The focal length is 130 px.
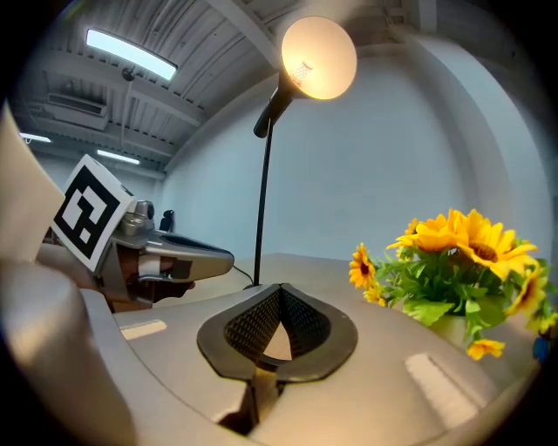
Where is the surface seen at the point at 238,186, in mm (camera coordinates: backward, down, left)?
(-1262, -334, 412)

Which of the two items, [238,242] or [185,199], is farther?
[185,199]

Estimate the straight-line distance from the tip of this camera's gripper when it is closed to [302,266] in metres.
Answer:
0.454

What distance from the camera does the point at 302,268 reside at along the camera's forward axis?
19.33 inches

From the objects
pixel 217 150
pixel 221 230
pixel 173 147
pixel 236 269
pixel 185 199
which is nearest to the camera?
pixel 236 269

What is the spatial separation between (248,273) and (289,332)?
341mm

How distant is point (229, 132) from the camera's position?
1504 mm

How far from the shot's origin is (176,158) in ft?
9.282

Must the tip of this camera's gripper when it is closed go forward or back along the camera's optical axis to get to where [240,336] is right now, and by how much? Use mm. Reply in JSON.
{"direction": "back", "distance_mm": 54}

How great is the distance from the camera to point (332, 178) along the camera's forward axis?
77.9cm

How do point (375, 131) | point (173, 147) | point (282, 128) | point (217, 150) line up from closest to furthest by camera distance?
point (375, 131) → point (282, 128) → point (217, 150) → point (173, 147)

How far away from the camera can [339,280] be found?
35.8 cm

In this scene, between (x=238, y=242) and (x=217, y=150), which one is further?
(x=217, y=150)

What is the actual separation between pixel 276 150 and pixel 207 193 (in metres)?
1.100

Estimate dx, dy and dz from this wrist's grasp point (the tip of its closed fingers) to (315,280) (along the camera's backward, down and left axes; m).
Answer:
(-0.267, 0.130, -0.115)

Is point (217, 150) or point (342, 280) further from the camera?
point (217, 150)

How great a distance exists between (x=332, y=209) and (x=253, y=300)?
774 mm

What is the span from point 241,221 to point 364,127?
122.3 centimetres

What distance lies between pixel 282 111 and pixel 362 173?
2.130ft

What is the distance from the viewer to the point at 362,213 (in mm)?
673

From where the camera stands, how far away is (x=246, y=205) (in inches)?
46.24

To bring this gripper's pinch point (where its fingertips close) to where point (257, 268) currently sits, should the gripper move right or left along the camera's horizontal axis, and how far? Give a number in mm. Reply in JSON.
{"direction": "left", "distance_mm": 41}

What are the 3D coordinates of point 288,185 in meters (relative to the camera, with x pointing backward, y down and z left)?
(-0.940, -0.257, -0.061)

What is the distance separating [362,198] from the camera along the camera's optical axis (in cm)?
68.0

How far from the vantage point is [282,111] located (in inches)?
10.25

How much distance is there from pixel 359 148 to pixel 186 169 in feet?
9.456

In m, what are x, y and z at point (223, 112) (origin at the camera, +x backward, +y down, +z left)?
(-1.697, -1.751, 0.913)
